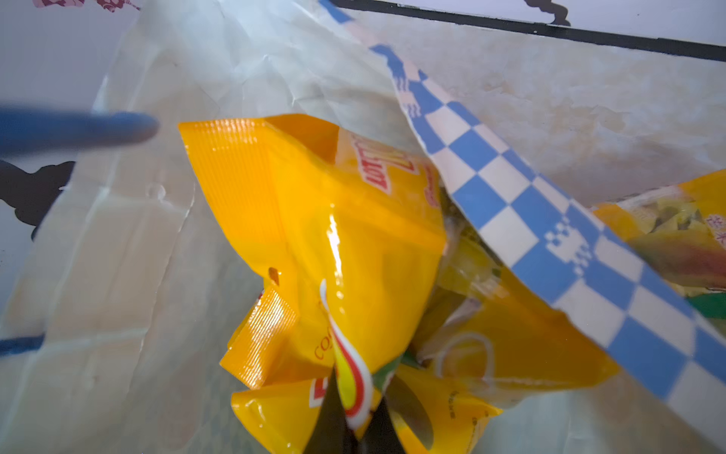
Input: What's the camera depth reading for the spot at (499,180) in millimetres?
Output: 71
Input: Estimate the camera's range to the spot at (590,76). Give it in millimetres.
Output: 325
Input: At what distance from the camera does the spot at (614,137) appear in millimetres?
Output: 299
Input: In terms of distance to the camera, which is greater: the spot at (551,122) or the spot at (72,58)?
Output: spot at (72,58)
